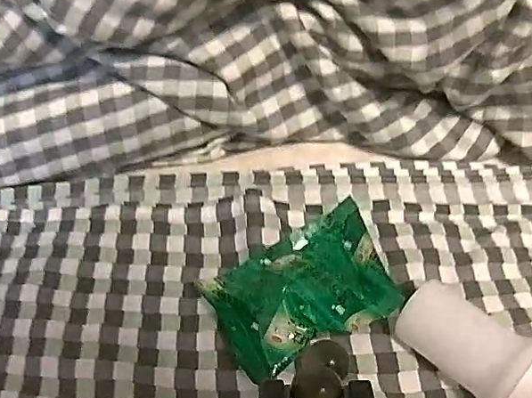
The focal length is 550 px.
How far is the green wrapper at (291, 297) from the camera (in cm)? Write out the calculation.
Real size: about 7.6 cm
Endpoints: (224, 334), (376, 252)
Apparent size = sqrt((376 - 224)^2 + (334 - 252)^2) = 173 px
Depth = focal length * real size / apparent size = 550 * 7.6 / 173 = 24.2 cm
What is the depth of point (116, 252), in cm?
27.6
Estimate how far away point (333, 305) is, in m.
0.233
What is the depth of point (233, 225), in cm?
28.7
